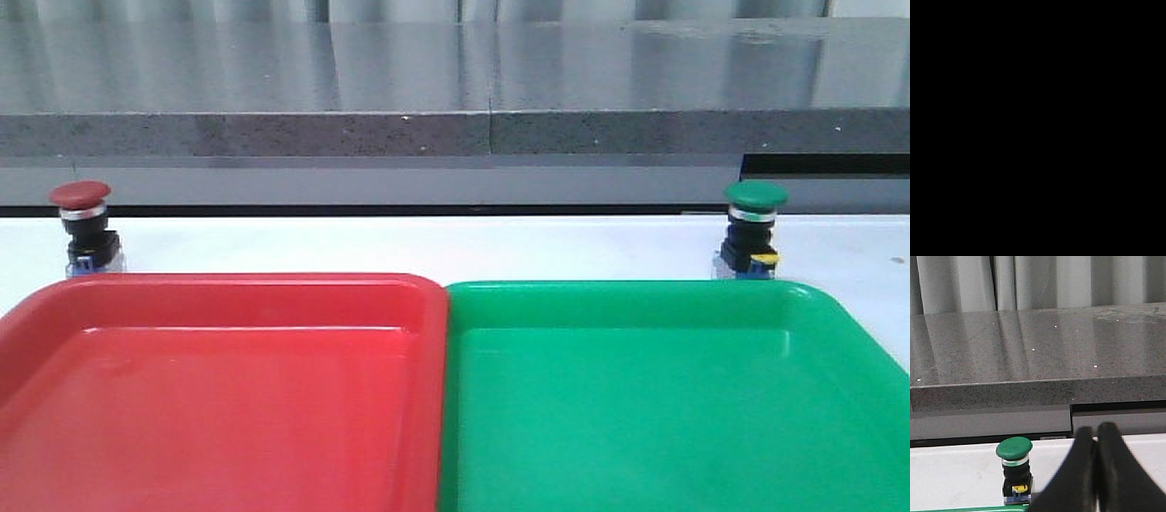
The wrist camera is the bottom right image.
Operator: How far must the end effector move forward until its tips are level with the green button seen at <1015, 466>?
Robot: 23.0 cm or so.
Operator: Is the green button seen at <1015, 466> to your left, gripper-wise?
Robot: yes
